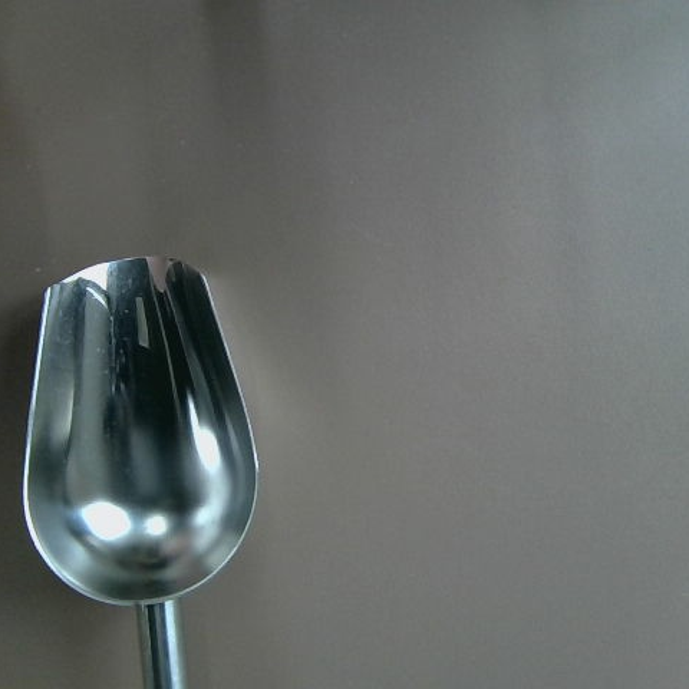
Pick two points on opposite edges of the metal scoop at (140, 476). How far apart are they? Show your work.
Actual size ≈ 16.7 cm
Opposite edges: (140, 257), (140, 627)
Size in pixels = 627 - 257 = 370 px
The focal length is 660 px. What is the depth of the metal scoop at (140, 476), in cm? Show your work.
Depth = focal length × actual size / size in pixels = 660 × 16.7 / 370 = 29.8 cm
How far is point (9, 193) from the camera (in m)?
0.306
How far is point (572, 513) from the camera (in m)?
0.326
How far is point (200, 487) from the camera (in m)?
0.294
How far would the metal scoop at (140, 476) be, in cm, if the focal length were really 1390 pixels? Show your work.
Depth = focal length × actual size / size in pixels = 1390 × 16.7 / 370 = 62.7 cm
